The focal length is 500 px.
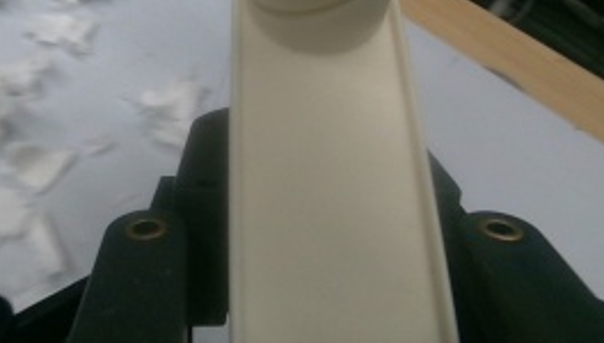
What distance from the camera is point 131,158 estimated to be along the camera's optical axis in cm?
21.4

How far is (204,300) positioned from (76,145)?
0.533 ft

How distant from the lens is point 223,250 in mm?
78

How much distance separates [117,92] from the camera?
0.232m

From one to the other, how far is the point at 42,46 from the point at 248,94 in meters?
0.198

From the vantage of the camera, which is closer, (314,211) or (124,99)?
(314,211)

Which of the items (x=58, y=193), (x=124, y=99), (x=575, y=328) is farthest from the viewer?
(x=124, y=99)

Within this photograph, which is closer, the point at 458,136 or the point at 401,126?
the point at 401,126

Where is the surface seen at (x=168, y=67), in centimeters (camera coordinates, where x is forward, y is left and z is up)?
(25.0, 6.9, 5.4)

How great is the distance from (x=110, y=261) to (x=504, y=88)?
295 millimetres

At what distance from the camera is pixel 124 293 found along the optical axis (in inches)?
2.37

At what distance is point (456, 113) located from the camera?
0.942 ft

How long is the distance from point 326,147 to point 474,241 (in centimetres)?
2.6

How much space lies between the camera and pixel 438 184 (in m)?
0.085

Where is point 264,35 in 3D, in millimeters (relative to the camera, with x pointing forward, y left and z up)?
(93, 7, 26)

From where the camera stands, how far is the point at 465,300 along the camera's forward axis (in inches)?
2.86

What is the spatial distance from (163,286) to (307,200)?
0.026 m

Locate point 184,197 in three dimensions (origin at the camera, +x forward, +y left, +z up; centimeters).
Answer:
(8.2, 2.0, -0.4)

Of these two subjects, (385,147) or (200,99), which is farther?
(200,99)

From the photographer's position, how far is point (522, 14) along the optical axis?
4.871ft

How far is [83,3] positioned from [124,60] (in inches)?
1.95

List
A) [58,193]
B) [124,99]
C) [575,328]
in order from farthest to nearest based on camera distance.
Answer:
1. [124,99]
2. [58,193]
3. [575,328]

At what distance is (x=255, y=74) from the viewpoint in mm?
89
